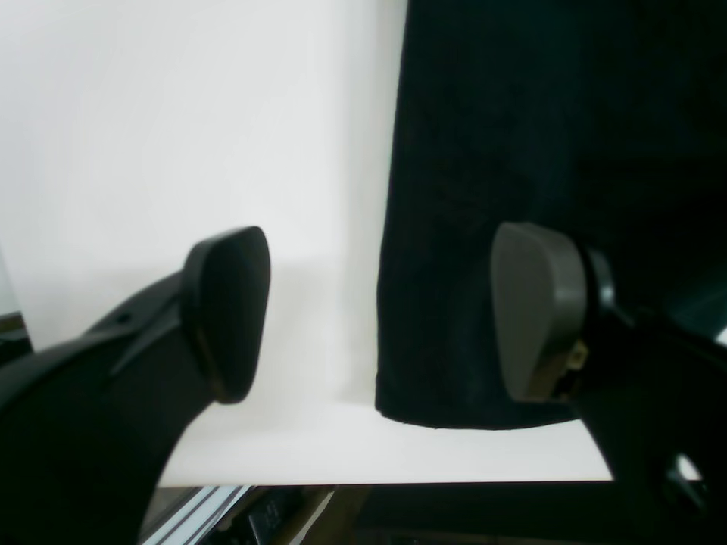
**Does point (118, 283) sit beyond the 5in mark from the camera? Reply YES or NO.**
YES

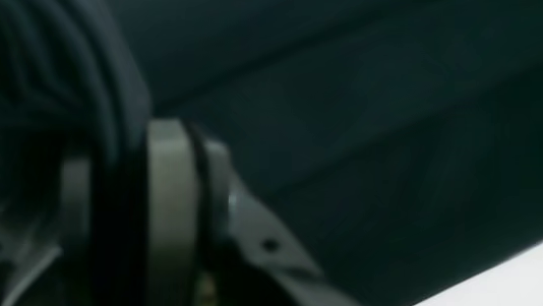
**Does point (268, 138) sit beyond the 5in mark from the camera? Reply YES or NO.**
YES

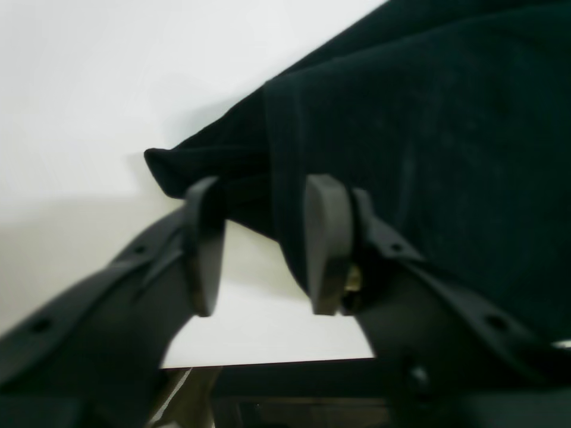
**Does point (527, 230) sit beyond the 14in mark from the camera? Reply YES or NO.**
NO

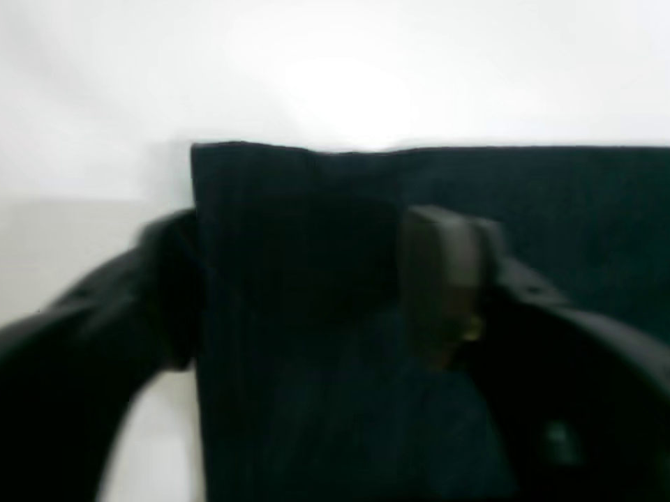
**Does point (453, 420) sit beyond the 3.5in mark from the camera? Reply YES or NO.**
YES

